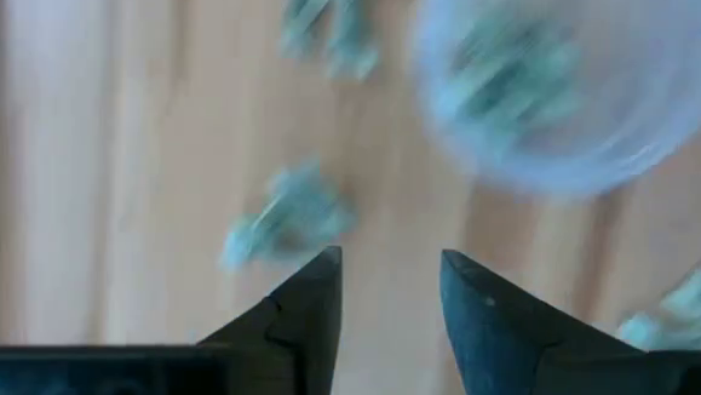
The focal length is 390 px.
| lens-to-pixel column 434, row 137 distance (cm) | 23 |
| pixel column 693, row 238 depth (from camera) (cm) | 22 |
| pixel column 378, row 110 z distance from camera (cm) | 23 |
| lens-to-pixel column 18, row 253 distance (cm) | 27 |
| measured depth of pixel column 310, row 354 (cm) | 7 |
